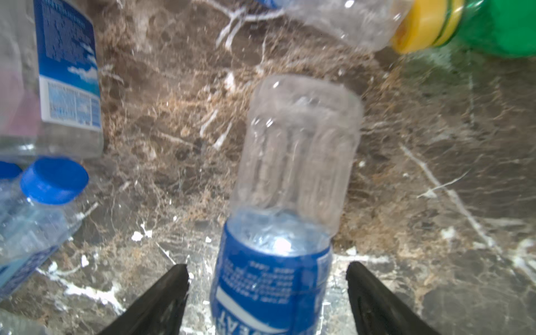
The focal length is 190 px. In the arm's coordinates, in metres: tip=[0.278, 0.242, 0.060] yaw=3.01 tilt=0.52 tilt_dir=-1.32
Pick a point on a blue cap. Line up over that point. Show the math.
Blue cap: at (54, 179)
Spot straight below the gripper: (279, 237)
Error right in the picture: about -0.155 m
Error up in the picture: about 0.042 m
Picture right, in the arm's axes = (cos(yaw), sin(yaw)) = (cos(3.01), sin(3.01)) = (-0.991, 0.131)
Picture up, in the arm's axes = (-sin(yaw), cos(yaw)) = (-0.131, -0.991)
Move = error right * picture right + error up * picture up = -0.155 * (-0.991, 0.131) + 0.042 * (-0.131, -0.991) = (0.148, -0.062) m
New position = tip + move = (0.278, 0.242) + (0.148, -0.062) = (0.426, 0.180) m
Length of the move = sqrt(0.148^2 + (-0.062)^2) = 0.160 m
Already lined up (within 0.02 m)? 0.160 >= 0.02, so no
